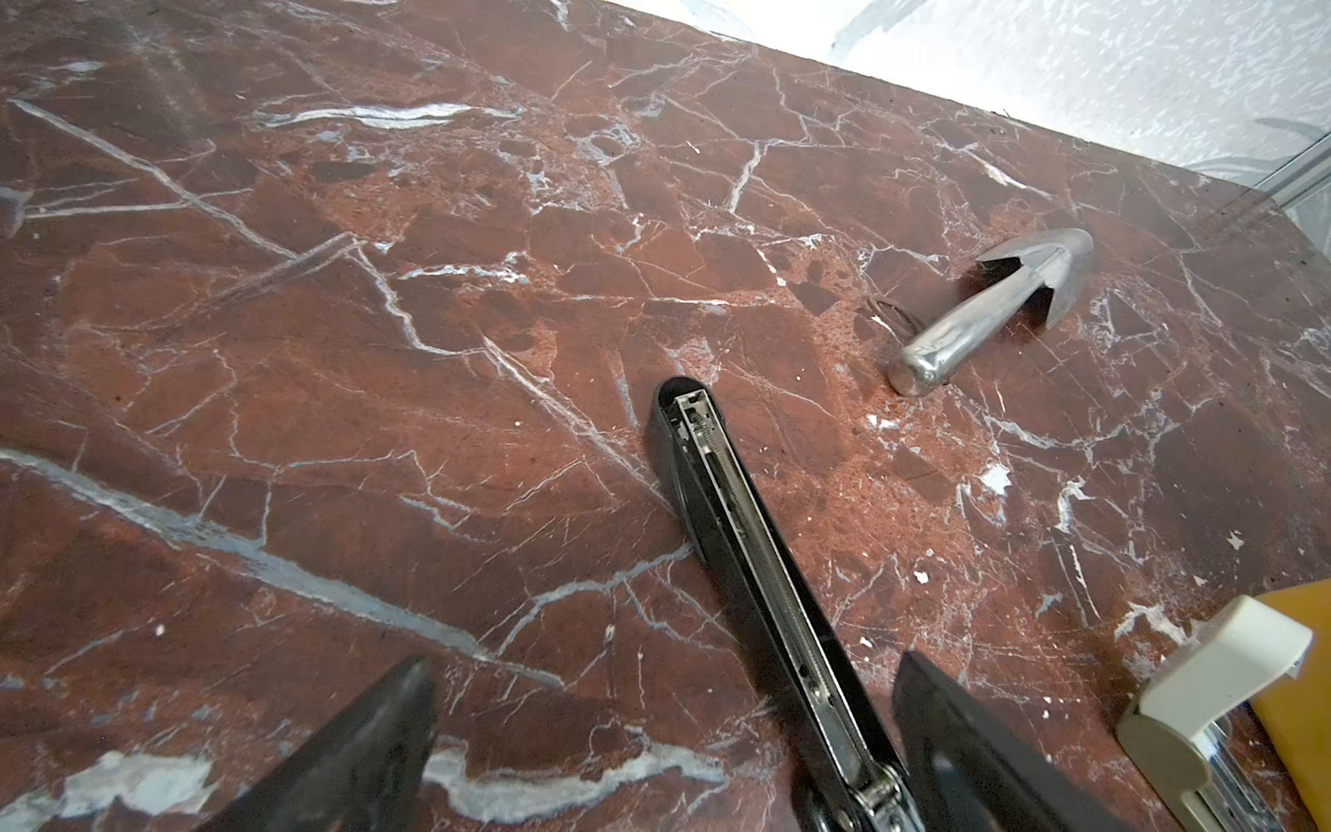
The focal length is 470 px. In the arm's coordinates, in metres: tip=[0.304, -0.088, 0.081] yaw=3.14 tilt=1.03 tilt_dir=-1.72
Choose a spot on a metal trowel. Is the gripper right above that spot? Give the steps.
Metal trowel: at (993, 309)
Going straight down, the gripper lands at: (606, 699)
Offset right in the image: about 0.202 m
Offset up in the image: about 0.173 m
Image right, in the arm's axes = (cos(yaw), sin(yaw)) = (cos(3.14), sin(3.14)) = (-1.000, 0.002)
Image up, in the arm's axes = (-sin(yaw), cos(yaw)) = (-0.002, -1.000)
Move = offset right * image right + offset up * image up = 0.202 * (-1.000, 0.002) + 0.173 * (-0.002, -1.000) = (-0.202, -0.173) m
New position = tip + move = (0.304, -0.088) + (-0.202, -0.173) = (0.102, -0.261) m
Distance to move = sqrt((-0.202)^2 + (-0.173)^2) = 0.266 m
Lined up (within 0.02 m)? 0.266 >= 0.02, so no
